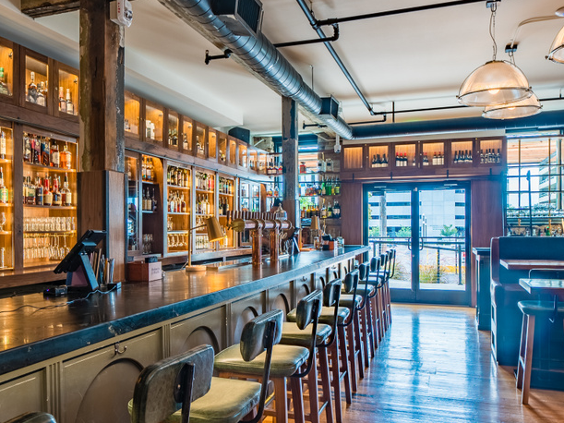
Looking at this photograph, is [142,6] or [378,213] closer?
[142,6]

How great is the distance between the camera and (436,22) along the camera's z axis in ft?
17.4

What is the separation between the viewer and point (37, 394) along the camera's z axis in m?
1.55

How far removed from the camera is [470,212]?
9.36 metres

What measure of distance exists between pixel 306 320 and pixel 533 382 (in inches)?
126

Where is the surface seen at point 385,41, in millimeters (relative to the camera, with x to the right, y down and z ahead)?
(1201, -1990, 5825)

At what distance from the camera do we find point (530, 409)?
4.01 m

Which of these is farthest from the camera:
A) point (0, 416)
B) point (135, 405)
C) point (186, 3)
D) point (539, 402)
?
point (539, 402)

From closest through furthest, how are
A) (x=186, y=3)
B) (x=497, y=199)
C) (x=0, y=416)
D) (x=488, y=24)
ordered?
1. (x=0, y=416)
2. (x=186, y=3)
3. (x=488, y=24)
4. (x=497, y=199)

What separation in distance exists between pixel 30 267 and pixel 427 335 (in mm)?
4894

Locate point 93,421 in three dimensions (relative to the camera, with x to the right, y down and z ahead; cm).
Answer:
(-69, 77, 180)

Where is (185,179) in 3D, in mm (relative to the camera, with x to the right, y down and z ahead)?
(-1466, -480, 7412)

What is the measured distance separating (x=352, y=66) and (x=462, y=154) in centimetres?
379

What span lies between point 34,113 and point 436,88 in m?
5.98

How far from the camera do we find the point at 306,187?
35.1 feet

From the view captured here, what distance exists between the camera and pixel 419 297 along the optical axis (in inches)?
370

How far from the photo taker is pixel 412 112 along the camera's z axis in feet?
30.7

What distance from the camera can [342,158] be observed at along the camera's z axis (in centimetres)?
1012

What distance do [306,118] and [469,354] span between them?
5.26 m

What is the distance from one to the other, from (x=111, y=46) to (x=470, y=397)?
3931mm

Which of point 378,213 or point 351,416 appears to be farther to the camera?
point 378,213

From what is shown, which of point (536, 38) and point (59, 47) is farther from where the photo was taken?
point (536, 38)

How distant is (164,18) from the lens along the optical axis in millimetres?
4985
